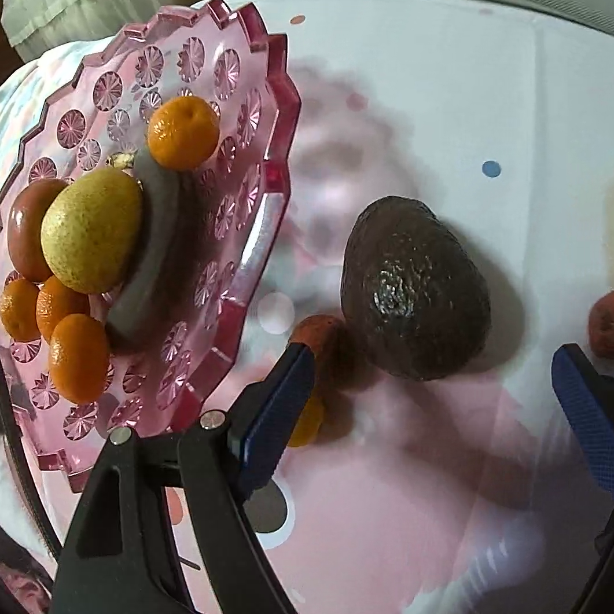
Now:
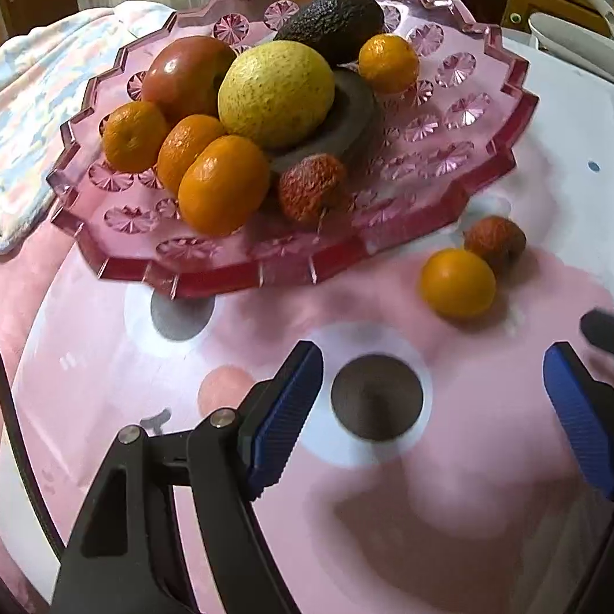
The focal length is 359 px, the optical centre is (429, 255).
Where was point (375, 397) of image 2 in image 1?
[250, 502]
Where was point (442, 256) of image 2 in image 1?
hidden
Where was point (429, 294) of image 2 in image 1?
hidden
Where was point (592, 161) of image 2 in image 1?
[491, 159]
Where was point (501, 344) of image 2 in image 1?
[350, 455]
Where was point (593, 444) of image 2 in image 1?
on the gripper
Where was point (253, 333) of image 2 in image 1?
hidden
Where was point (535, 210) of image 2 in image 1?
hidden
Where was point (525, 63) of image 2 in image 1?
[296, 106]
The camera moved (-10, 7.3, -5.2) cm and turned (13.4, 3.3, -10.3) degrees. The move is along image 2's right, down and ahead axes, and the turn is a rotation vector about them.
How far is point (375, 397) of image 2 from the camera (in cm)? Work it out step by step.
In image 1: (250, 502)
Lens distortion: too large to triangulate
Depth ≈ 15.1 cm
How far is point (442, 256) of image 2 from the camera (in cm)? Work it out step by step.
In image 1: hidden, so can't triangulate
Depth ≈ 16.1 cm
